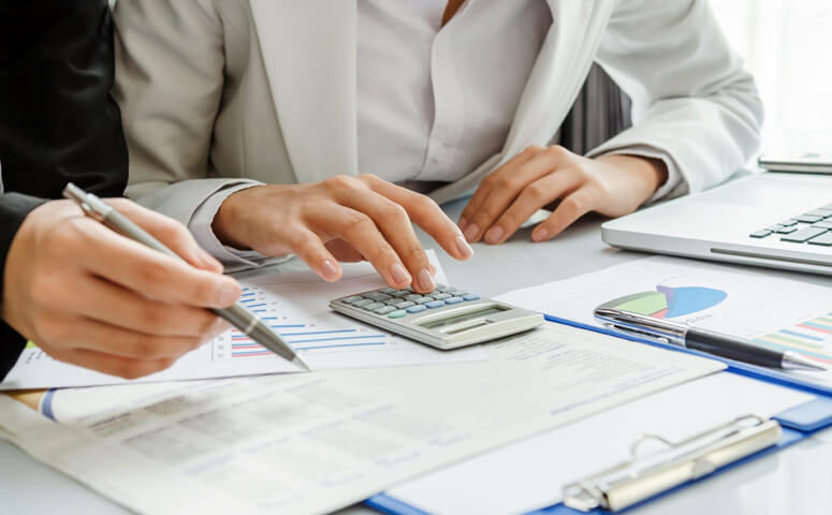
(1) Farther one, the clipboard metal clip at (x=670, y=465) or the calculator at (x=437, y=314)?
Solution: calculator
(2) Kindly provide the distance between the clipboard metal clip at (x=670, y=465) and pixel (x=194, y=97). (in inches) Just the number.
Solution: 23.1
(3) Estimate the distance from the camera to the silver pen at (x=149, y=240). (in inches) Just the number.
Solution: 24.3
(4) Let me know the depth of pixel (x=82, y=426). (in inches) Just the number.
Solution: 25.0
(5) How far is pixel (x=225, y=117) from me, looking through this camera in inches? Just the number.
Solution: 42.9
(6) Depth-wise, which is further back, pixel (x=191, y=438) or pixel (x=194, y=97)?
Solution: pixel (x=194, y=97)
